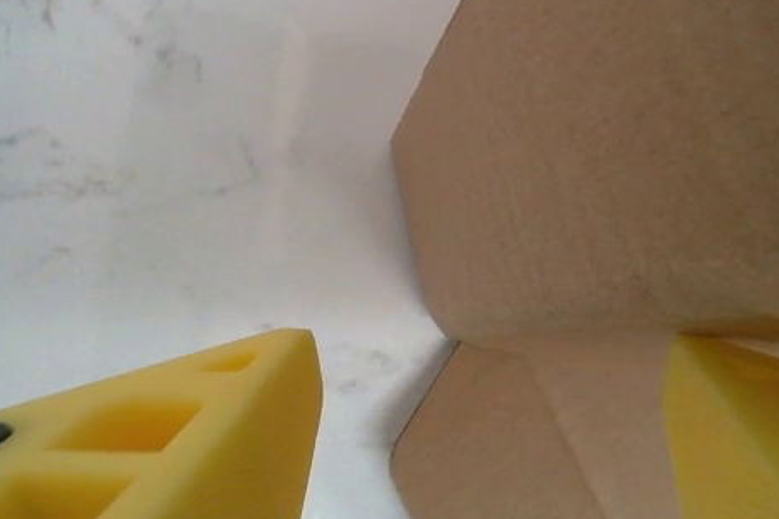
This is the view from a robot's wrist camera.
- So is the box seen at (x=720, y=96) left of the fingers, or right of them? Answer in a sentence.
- Horizontally, the box seen at (x=720, y=96) is offset from the gripper to the right.
